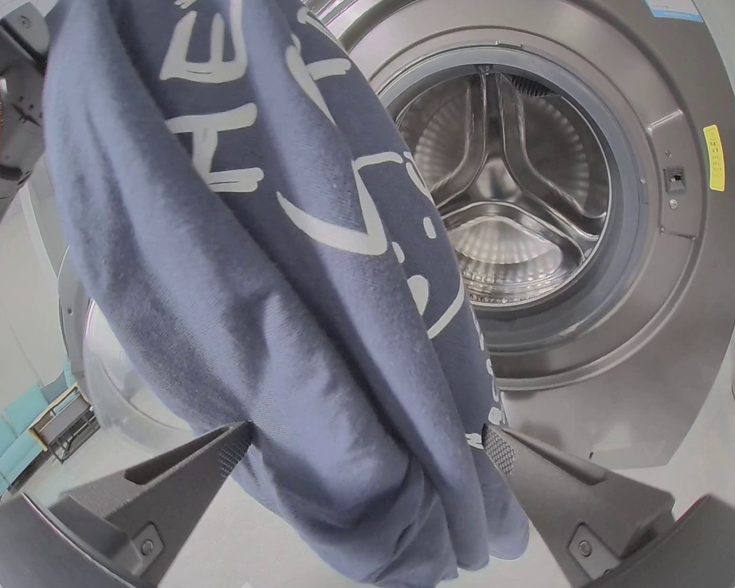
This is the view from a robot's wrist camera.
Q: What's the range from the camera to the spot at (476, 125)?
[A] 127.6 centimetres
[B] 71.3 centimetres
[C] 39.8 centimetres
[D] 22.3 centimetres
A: [C] 39.8 centimetres
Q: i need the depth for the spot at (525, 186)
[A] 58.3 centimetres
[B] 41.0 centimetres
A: [B] 41.0 centimetres
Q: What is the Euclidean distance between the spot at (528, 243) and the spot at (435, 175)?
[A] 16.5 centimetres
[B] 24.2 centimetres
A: [B] 24.2 centimetres
